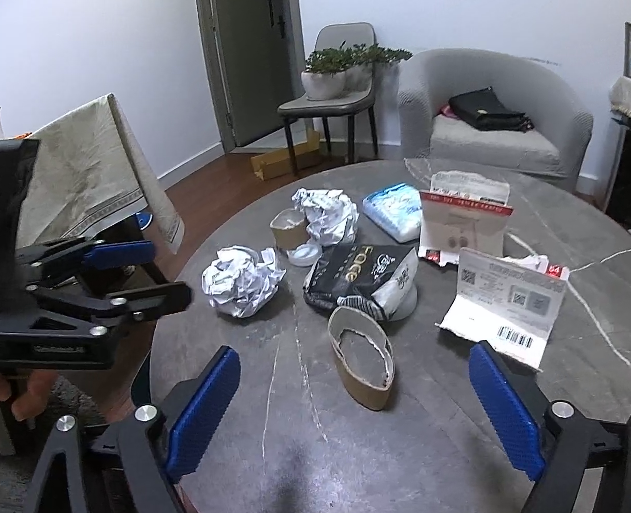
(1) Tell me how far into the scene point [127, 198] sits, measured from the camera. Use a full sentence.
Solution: From where the picture was taken, point [127, 198] is about 62.6 cm away.
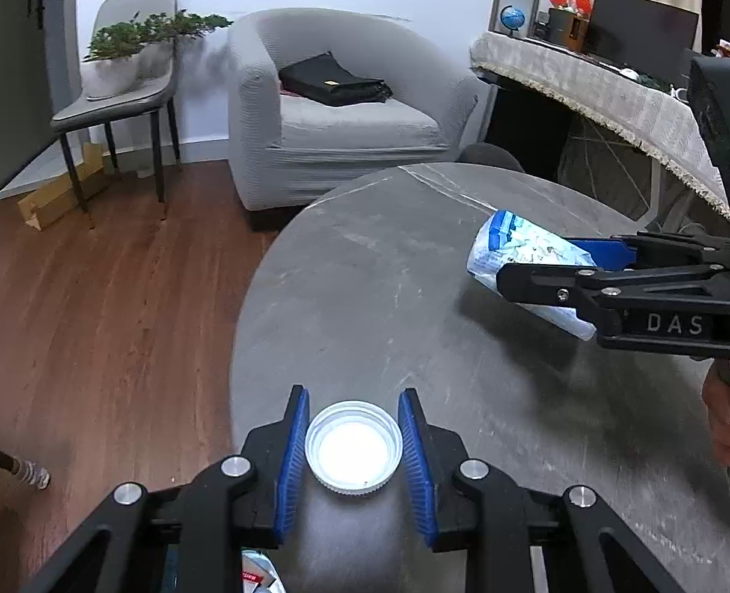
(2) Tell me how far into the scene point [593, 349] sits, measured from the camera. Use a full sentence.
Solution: From where the picture was taken, point [593, 349] is about 19.4 cm away.
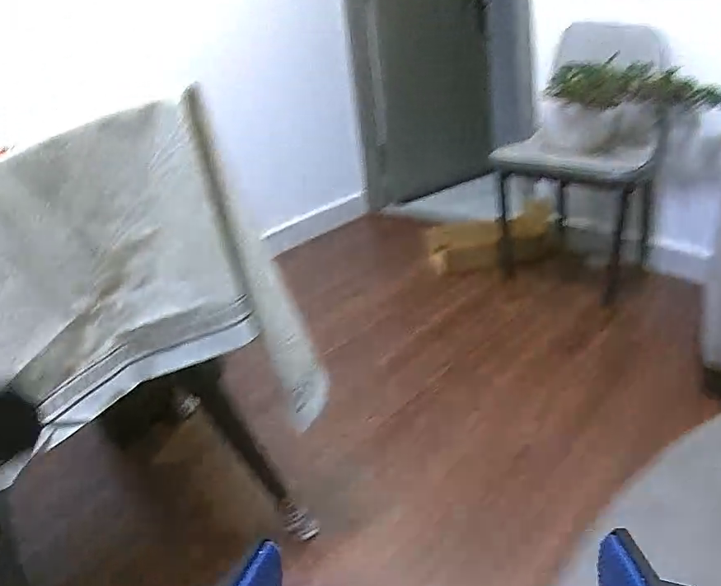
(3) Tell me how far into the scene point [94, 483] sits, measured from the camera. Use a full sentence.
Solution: From where the picture was taken, point [94, 483] is about 103.2 cm away.
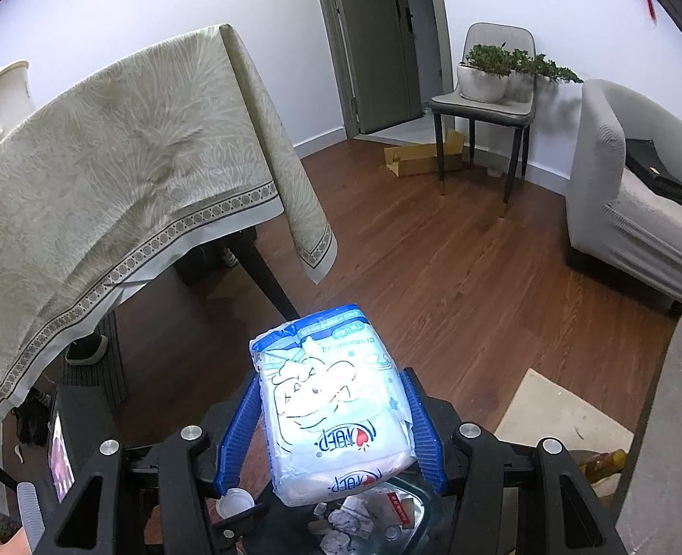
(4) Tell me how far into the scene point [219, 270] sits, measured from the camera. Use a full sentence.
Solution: From where the picture was taken, point [219, 270] is about 107.7 cm away.
